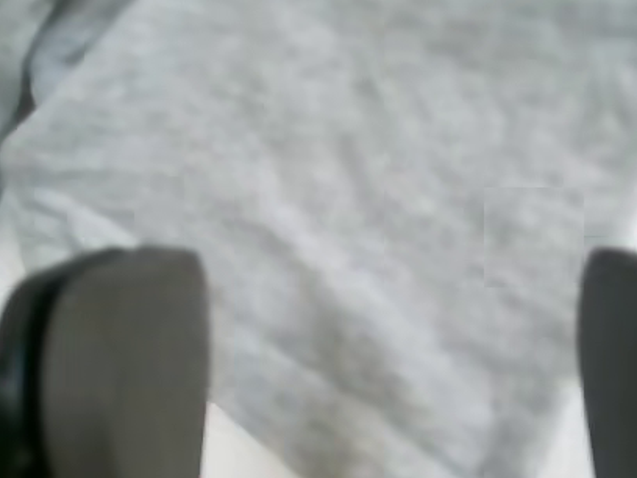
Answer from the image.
Of the spot at (395, 185) and the spot at (33, 249), which lies nearer to the camera? the spot at (395, 185)
From this vantage point, how far off is the spot at (314, 147)? 8.1 inches
Estimate how far from the lens the spot at (199, 135) is. 8.9 inches
